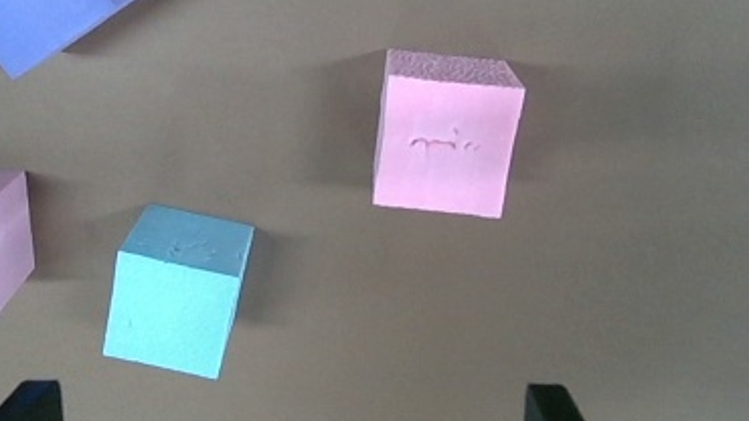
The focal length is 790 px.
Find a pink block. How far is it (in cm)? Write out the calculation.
Location: (450, 108)
Endpoints: (381, 126), (512, 140)
Apparent size = √((512 − 381)² + (140 − 126)²) = 132 px
Real size ≈ 5.9 cm
Depth = focal length × real size / apparent size = 790 × 5.9 / 132 = 35.3 cm
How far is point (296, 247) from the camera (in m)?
0.439
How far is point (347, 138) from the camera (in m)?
0.419
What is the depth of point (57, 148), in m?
0.424
